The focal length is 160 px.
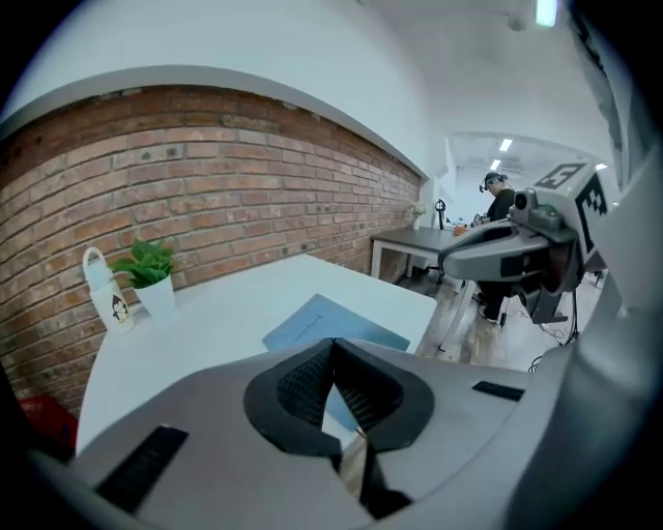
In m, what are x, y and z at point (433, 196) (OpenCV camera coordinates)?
(1.527, -1.023, 1.992)

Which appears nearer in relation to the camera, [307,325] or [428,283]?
[307,325]

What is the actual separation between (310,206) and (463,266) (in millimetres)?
735

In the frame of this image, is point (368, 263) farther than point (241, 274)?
Yes

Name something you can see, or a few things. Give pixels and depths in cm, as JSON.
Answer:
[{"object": "notebook", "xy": [312, 323], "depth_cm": 27.9}]

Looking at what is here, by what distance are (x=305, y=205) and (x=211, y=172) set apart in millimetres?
426

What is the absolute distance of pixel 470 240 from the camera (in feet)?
0.47

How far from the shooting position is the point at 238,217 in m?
0.52

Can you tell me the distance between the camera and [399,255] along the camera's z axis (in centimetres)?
189.7

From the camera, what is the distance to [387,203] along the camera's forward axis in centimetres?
136.5

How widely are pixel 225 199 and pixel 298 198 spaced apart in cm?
32.8

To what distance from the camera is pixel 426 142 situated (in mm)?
1578

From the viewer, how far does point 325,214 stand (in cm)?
84.4

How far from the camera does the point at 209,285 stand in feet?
1.53

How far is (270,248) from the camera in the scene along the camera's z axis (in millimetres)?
654

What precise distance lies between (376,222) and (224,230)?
44.10 inches

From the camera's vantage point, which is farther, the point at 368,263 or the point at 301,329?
the point at 368,263

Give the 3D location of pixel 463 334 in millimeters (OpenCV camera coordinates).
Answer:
(1201, 650, 1098)
